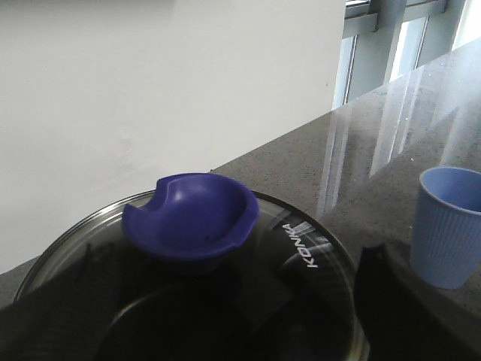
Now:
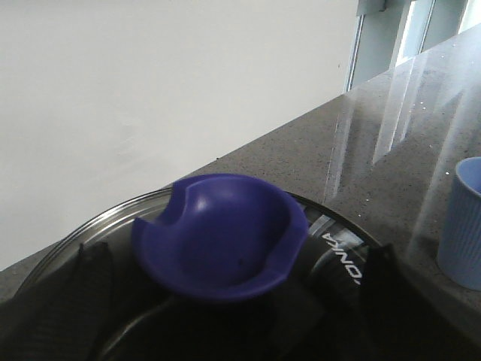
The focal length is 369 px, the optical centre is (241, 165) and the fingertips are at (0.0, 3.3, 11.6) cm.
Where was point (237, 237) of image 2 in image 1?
[205, 220]
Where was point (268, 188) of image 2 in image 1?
[233, 184]
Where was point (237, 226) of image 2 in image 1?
[206, 213]
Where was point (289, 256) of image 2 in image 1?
[243, 232]
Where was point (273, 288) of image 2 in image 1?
[226, 252]
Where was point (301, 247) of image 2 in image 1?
[253, 226]
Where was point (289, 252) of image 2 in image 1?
[243, 229]
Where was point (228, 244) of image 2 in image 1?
[197, 225]
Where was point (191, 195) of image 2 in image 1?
[171, 189]
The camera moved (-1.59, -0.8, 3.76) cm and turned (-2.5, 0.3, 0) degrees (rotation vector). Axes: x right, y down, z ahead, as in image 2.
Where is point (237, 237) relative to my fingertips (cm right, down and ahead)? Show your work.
In image 1: (205, 220)
Lens distortion: small
With the camera's turn undone = (205, 220) rotated by (2.5, -0.3, 0) degrees = (203, 204)
Shift in x = 203 - 237 = -34 px
Pixels from centre = 203 - 241 = -38 px
Depth = (focal length × move right - pixels from centre × move ahead) / shift = (369 × (-1.59) - (-38) × 3.76) / (-34) = (-586.71 - (-142.88)) / (-34) = -443.83 / (-34) = 13.1 cm
Right of the camera = (x - centre x) × depth / focal length = (237 - 241) × 13.1 / 369 = -0.1 cm
Down from the camera = (y - centre y) × depth / focal length = (237 - 165) × 13.1 / 369 = 2.6 cm
Offset = (right, down, depth) - fingertips = (-0.1, 2.6, 13.1) - (0.0, 3.3, 11.6) = (-0.1, -0.7, 1.5) cm
Is that point where the fingertips would close? no
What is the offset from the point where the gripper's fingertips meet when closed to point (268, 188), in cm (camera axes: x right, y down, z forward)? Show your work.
In image 1: (233, 184)
Lens distortion: small
With the camera's turn undone = (233, 184) rotated by (2.5, -0.3, 0) degrees = (231, 168)
Shift in x = 231 - 268 = -37 px
Pixels from centre = 231 - 241 = -10 px
Depth = (focal length × move right - pixels from centre × move ahead) / shift = (369 × (-1.59) - (-10) × 3.76) / (-37) = (-586.71 - (-37.6)) / (-37) = -549.11 / (-37) = 14.8 cm
Right of the camera = (x - centre x) × depth / focal length = (268 - 241) × 14.8 / 369 = 1.1 cm
Down from the camera = (y - centre y) × depth / focal length = (188 - 165) × 14.8 / 369 = 0.9 cm
Offset = (right, down, depth) - fingertips = (1.1, 0.9, 14.8) - (0.0, 3.3, 11.6) = (1.1, -2.4, 3.2) cm
Is that point where the fingertips would close? no
